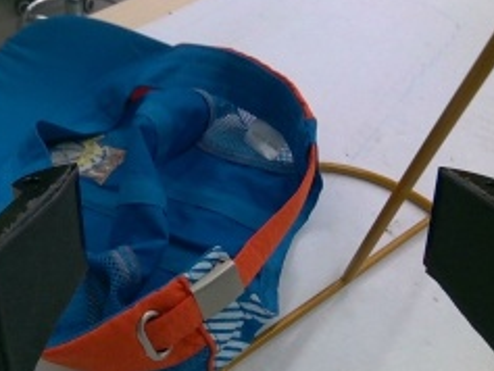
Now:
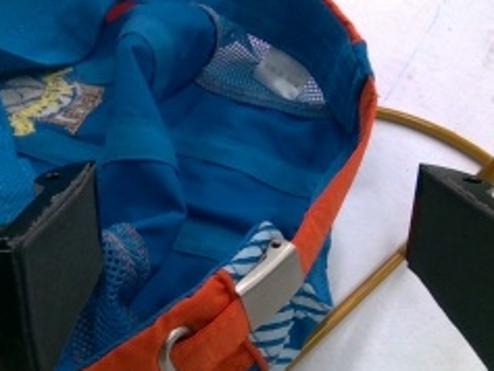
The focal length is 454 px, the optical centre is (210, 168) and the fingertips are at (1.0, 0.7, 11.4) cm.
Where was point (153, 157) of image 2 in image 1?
[148, 201]
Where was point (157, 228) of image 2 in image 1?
[147, 249]
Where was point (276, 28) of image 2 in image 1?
[258, 104]
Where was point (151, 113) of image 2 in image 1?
[148, 171]
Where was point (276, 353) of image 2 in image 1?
[224, 339]
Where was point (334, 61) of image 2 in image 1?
[296, 131]
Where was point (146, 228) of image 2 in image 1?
[140, 249]
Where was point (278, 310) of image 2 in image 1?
[225, 309]
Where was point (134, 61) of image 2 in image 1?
[140, 134]
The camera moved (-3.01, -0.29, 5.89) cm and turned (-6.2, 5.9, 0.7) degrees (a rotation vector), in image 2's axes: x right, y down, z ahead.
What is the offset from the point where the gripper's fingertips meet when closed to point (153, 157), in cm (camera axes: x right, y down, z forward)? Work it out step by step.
Same point in image 1: (148, 201)
Lens distortion: small
Corrected for the turn = (148, 201) rotated by (6.2, -5.9, -0.7) degrees = (100, 153)
Parallax in x = 100 - 153 = -53 px
Pixels from centre = 100 - 210 = -110 px
Depth = (focal length * move right - pixels from centre * move ahead) / parallax = (454 * (-3.01) - (-110) * 5.89) / (-53) = (-1366.54 - (-647.9)) / (-53) = -718.64 / (-53) = 13.6 cm
Right of the camera = (x - centre x) * depth / focal length = (153 - 210) * 13.6 / 454 = -1.7 cm
Down from the camera = (y - centre y) * depth / focal length = (157 - 168) * 13.6 / 454 = -0.3 cm
From the fingertips = (right, down, depth) - fingertips = (-1.7, -0.3, 13.6) - (1.0, 0.7, 11.4) = (-2.7, -1.0, 2.2) cm
If I closed now, would that point be between the fingertips? no
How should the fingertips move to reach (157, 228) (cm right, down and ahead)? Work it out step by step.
Same point in image 1: (147, 249)
Lens distortion: small
Corrected for the turn = (147, 249) rotated by (6.2, -5.9, -0.7) degrees = (100, 201)
Parallax in x = 100 - 157 = -57 px
Pixels from centre = 100 - 210 = -110 px
Depth = (focal length * move right - pixels from centre * move ahead) / parallax = (454 * (-3.01) - (-110) * 5.89) / (-57) = (-1366.54 - (-647.9)) / (-57) = -718.64 / (-57) = 12.6 cm
Right of the camera = (x - centre x) * depth / focal length = (157 - 210) * 12.6 / 454 = -1.5 cm
Down from the camera = (y - centre y) * depth / focal length = (228 - 168) * 12.6 / 454 = 1.7 cm
From the fingertips = (right, down, depth) - fingertips = (-1.5, 1.7, 12.6) - (1.0, 0.7, 11.4) = (-2.5, 1.0, 1.2) cm
If I closed now, would that point be between the fingertips? maybe
